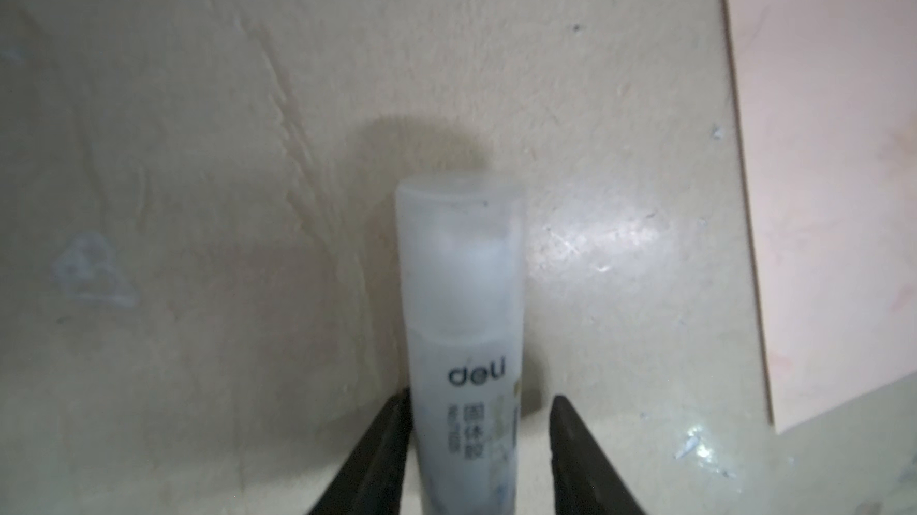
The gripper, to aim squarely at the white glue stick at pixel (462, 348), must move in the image up.
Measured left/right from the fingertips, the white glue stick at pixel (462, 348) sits 0.2 cm left.
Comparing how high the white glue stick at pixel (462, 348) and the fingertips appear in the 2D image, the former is higher.
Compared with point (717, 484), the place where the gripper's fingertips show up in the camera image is higher.
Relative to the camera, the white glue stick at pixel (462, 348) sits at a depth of 6.8 cm.
